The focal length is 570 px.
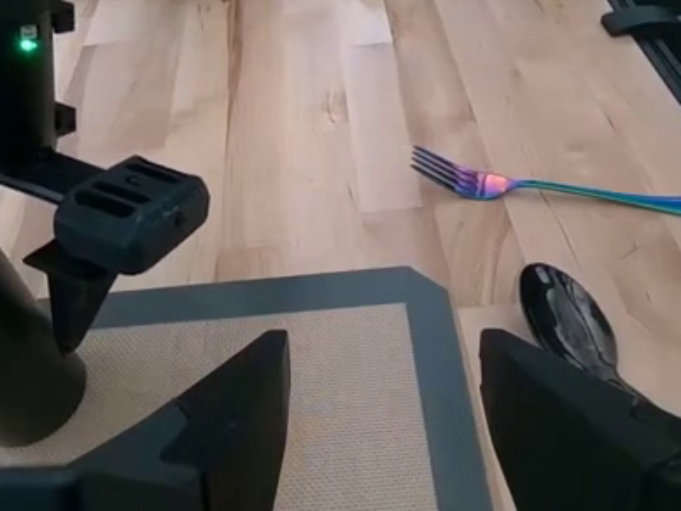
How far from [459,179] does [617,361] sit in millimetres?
149

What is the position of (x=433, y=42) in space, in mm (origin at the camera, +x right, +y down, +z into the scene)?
(79, -181, 485)

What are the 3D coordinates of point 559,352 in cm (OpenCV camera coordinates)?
(11.1, 4.9, 28.8)

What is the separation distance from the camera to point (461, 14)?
0.509 m

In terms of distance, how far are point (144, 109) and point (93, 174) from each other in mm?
261

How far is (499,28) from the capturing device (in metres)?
0.492

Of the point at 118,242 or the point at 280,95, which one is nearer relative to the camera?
the point at 118,242

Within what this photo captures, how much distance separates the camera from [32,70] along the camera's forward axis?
195 millimetres

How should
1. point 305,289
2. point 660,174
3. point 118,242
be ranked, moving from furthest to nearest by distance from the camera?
point 660,174, point 305,289, point 118,242

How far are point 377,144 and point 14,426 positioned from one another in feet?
0.929

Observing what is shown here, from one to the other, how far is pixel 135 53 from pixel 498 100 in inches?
12.44

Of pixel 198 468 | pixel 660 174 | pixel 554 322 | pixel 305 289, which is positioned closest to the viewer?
pixel 198 468

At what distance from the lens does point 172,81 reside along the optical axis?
0.473 m

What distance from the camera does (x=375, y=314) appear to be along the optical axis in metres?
0.323

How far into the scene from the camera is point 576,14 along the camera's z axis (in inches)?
19.64

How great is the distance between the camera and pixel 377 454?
0.905 feet

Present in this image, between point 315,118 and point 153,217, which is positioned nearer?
point 153,217

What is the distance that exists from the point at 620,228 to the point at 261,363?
12.77 inches

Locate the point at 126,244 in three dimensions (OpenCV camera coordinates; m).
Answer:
(-0.070, -0.004, 0.184)

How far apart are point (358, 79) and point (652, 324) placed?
28.2 centimetres

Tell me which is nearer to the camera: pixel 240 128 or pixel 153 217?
pixel 153 217

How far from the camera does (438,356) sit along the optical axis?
1.003 ft

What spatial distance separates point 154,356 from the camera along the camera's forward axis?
12.43 inches
